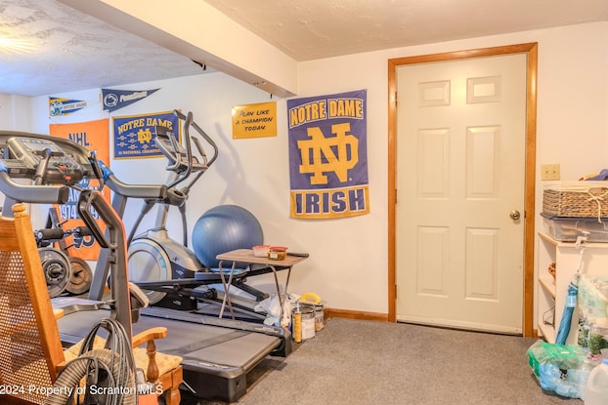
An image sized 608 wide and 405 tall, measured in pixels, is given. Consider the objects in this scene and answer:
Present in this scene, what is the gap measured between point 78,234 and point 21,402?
204 centimetres

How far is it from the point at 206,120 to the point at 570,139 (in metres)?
3.13

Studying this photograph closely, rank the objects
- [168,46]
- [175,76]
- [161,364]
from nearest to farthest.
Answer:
[161,364] → [168,46] → [175,76]

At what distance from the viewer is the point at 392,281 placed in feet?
11.2

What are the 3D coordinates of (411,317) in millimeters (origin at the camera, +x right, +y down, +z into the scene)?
(902, 971, 3413)

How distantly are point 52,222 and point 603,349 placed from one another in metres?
4.39

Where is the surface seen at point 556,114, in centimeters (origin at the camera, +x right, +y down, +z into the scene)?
(183, -64, 294)

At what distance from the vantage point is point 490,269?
3166 millimetres

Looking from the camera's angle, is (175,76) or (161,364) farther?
(175,76)

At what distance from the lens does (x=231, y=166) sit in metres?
3.99

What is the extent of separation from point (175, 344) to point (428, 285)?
202cm

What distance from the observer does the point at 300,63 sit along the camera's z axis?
3.62 metres

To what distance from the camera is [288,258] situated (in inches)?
121

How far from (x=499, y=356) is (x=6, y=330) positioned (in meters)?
2.78

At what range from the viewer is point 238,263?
3.42 metres

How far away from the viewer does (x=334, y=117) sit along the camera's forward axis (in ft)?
11.5

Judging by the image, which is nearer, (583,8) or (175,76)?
(583,8)

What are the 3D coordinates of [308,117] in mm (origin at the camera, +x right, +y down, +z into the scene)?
(39, -754, 3583)

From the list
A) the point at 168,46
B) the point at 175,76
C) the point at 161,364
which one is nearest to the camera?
the point at 161,364

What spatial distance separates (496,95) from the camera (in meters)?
3.07

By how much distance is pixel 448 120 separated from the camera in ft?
10.5

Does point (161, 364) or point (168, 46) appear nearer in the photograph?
point (161, 364)

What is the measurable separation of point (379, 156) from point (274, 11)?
4.76ft
